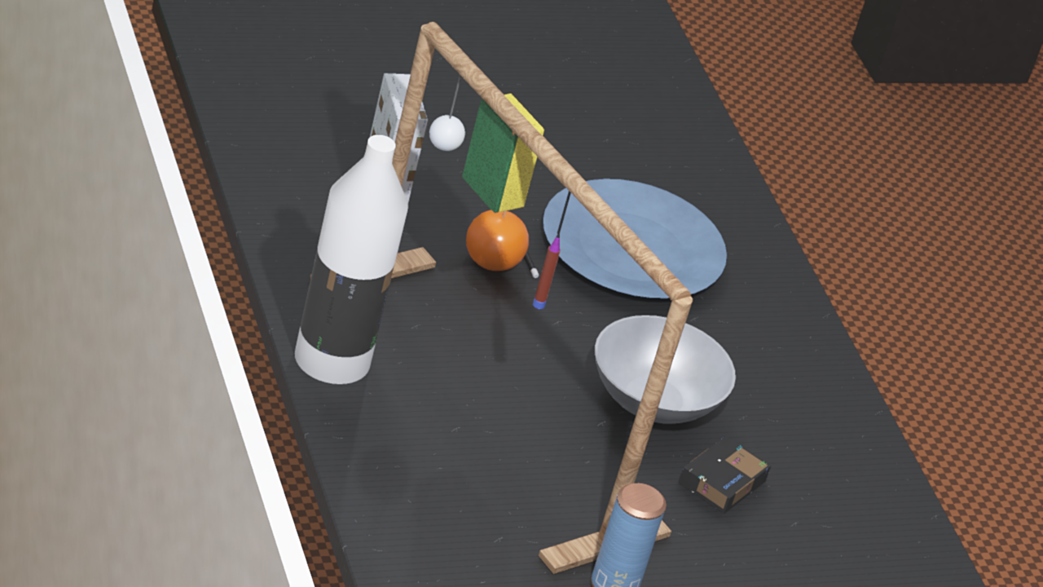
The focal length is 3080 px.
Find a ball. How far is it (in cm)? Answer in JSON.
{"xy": [446, 133], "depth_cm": 345.3}
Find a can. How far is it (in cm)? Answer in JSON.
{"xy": [629, 536], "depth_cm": 326.0}
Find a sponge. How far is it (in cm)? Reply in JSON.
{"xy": [499, 160], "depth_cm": 339.4}
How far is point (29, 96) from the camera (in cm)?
356.0
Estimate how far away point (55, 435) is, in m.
3.464
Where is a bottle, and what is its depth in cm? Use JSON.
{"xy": [353, 268], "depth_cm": 340.1}
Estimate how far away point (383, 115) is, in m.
3.700
